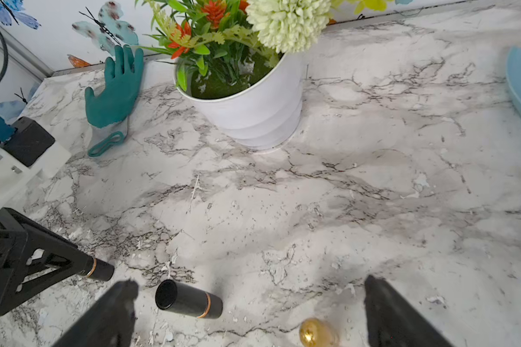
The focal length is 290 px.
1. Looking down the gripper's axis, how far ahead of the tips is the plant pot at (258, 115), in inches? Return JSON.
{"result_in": 7.5}
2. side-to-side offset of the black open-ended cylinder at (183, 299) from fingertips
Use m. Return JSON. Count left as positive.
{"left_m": 0.046}
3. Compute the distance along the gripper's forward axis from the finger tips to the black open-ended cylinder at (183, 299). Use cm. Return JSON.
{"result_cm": 8.3}
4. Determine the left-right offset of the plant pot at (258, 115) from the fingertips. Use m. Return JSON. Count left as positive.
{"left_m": -0.014}
